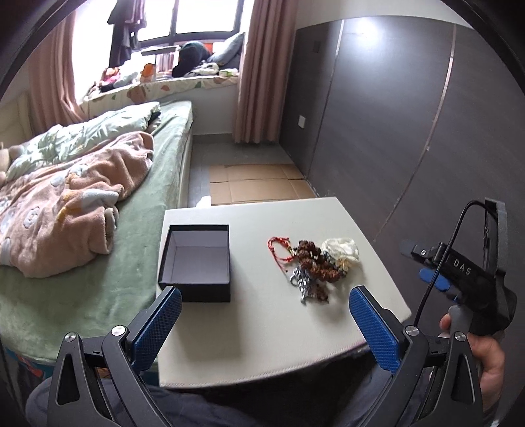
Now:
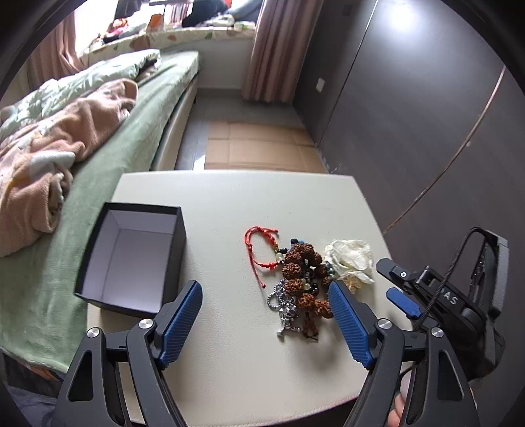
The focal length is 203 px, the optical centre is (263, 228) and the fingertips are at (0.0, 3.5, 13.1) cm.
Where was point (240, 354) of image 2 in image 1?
[278, 316]
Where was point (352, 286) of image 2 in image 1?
[345, 267]
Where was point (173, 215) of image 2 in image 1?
[225, 231]
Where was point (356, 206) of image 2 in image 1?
[342, 217]
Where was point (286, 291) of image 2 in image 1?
[301, 272]
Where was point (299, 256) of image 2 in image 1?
[305, 246]
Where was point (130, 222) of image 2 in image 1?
[187, 240]
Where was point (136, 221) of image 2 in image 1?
[193, 239]
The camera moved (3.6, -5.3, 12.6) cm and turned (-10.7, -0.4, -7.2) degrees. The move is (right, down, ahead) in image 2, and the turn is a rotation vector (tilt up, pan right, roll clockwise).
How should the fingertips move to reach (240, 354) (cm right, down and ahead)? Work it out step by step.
Same point in image 1: (278, 316)
Lens distortion: too large to triangulate
Depth ≈ 18.2 cm
Right of the camera ≈ -2.4 cm
Down from the camera ≈ 13.2 cm
Offset = (right, down, depth) - fingertips = (-2.4, 13.2, 18.2) - (0.0, 3.5, 13.1) = (-2.4, 9.7, 5.1) cm
Would closing now pinch that exact spot? no
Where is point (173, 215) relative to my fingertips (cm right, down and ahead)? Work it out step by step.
Same point in image 1: (225, 231)
Lens distortion: too large to triangulate
Depth ≈ 20.7 cm
Right of the camera ≈ -10.0 cm
Down from the camera ≈ -1.4 cm
Offset = (right, down, depth) - fingertips = (-10.0, -1.4, 20.7) - (0.0, 3.5, 13.1) = (-10.0, -4.9, 7.6) cm
Would closing now pinch that exact spot? no
